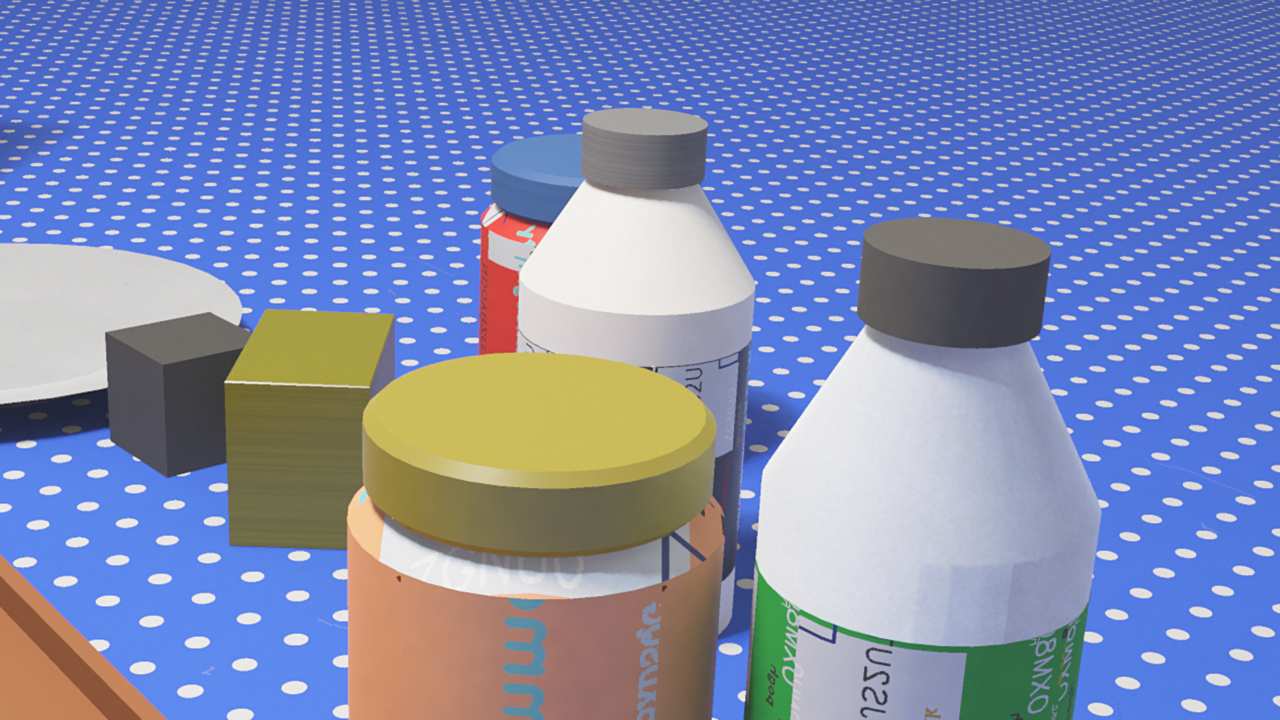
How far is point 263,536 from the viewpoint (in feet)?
1.668

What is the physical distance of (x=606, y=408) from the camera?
0.321m

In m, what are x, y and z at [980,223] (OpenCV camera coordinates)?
(0.057, -0.023, 0.312)

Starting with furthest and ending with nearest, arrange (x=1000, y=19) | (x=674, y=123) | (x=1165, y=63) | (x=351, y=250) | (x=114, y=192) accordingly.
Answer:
(x=1000, y=19) → (x=1165, y=63) → (x=114, y=192) → (x=351, y=250) → (x=674, y=123)

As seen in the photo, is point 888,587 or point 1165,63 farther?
point 1165,63

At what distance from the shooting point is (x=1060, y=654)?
0.303m

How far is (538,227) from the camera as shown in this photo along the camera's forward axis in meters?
0.529

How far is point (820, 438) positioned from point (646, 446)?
0.028 m

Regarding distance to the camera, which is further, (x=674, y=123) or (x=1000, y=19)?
(x=1000, y=19)

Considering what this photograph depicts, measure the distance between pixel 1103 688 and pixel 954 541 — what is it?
189 millimetres

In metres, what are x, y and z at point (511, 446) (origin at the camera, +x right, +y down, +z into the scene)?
(-0.021, 0.014, 0.303)

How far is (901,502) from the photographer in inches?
11.43

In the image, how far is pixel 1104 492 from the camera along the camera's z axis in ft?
1.886

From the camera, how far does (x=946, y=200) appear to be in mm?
915

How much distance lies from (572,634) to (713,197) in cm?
61.3

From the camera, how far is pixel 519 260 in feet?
1.741

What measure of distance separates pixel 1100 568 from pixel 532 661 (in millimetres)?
267

